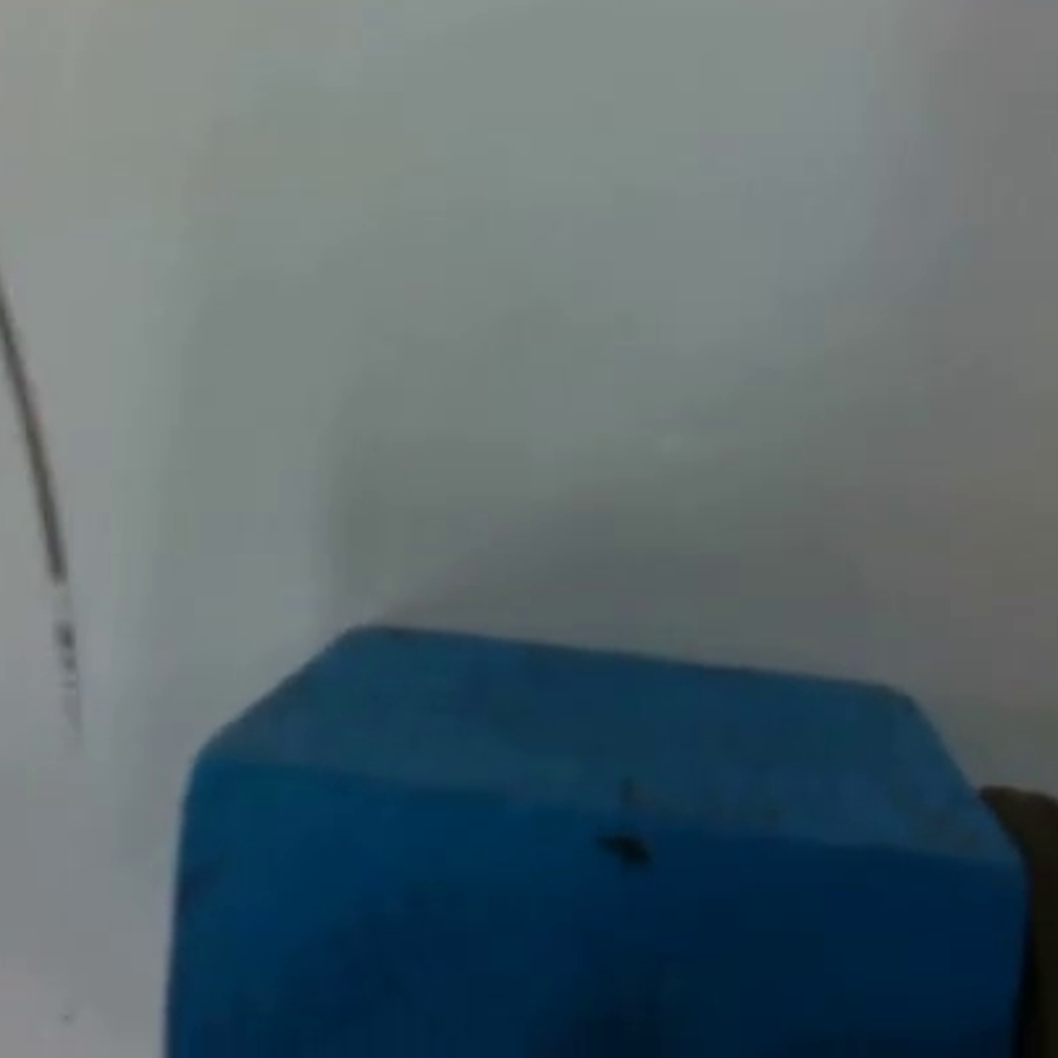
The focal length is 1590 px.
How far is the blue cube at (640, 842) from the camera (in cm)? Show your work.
Physical size ≈ 5.1 cm
Edges: (179, 842), (1009, 842)
Apparent size = 1009 − 179 = 830 px
Distance from the camera = focal length × physical size ÷ apparent size = 1590 × 5.1 ÷ 830 = 9.8 cm
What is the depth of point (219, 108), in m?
0.150
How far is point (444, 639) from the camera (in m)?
0.148
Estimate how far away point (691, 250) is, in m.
0.144
